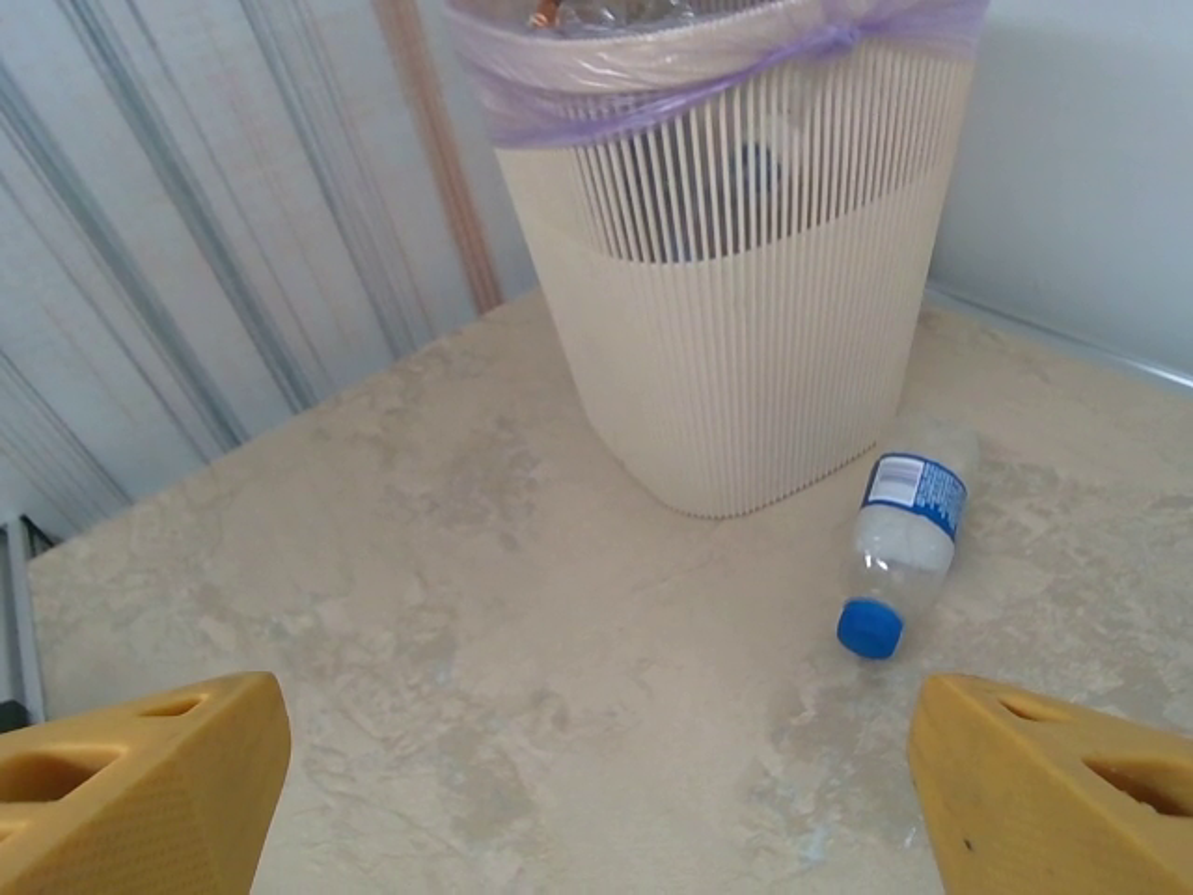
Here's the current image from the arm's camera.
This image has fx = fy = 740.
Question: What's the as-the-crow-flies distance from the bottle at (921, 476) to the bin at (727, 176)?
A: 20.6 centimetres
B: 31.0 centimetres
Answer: A

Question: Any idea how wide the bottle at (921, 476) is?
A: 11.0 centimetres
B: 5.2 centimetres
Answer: B

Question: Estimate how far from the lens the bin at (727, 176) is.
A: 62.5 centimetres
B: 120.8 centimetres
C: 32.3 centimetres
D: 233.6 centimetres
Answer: C

